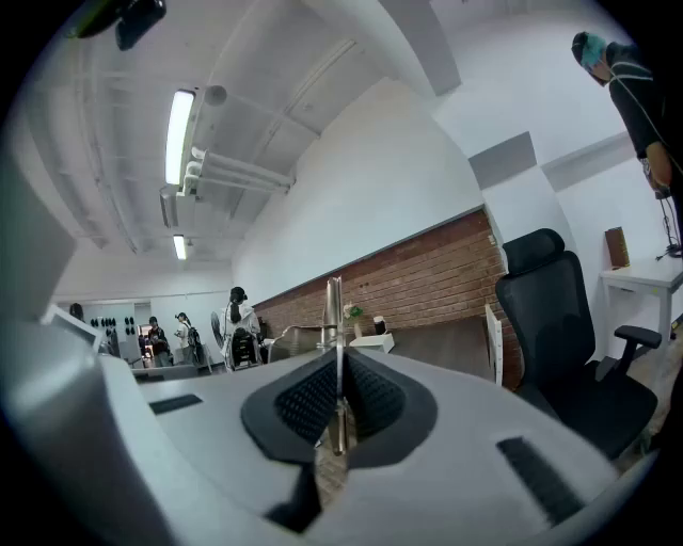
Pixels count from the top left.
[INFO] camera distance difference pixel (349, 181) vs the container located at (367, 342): 1.5 feet
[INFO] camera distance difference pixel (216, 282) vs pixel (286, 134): 8.8 feet
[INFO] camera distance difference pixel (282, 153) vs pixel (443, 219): 3.0 feet
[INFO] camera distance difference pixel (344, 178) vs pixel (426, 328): 1.2 feet
